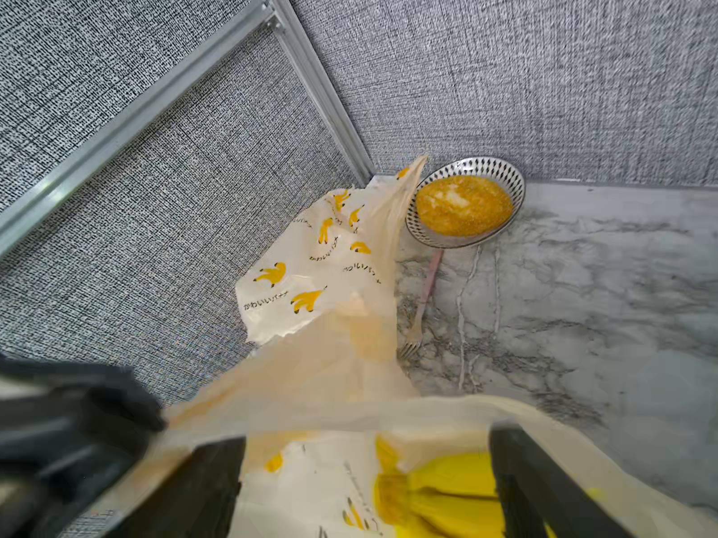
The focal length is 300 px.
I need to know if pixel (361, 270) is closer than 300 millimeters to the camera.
No.

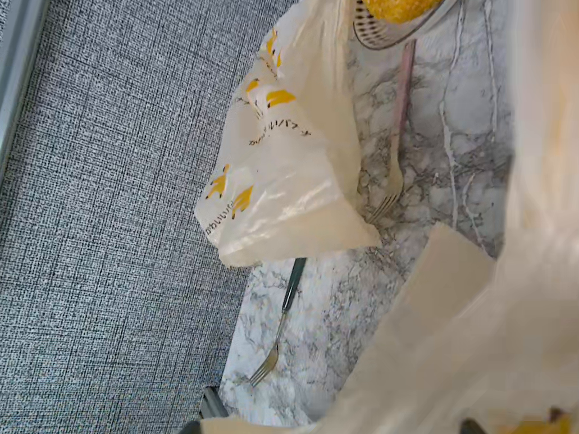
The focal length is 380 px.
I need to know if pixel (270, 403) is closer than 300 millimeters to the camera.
No.

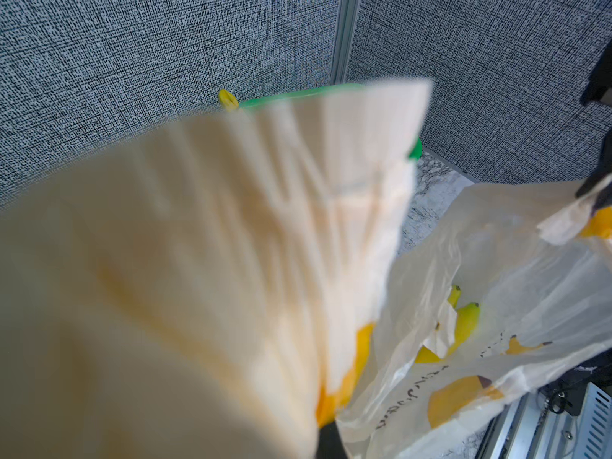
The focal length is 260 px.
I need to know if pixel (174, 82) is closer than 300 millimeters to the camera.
No.

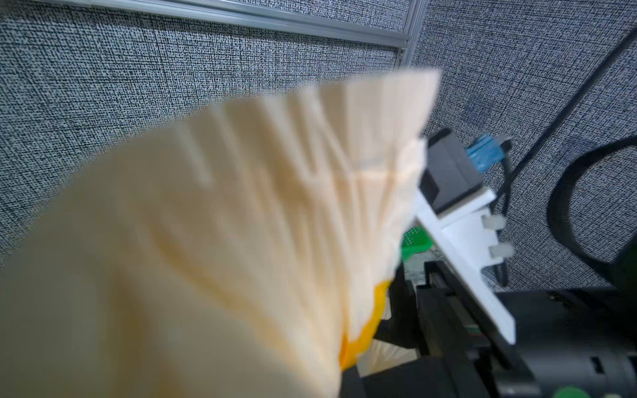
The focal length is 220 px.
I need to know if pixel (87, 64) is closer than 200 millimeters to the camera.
No.

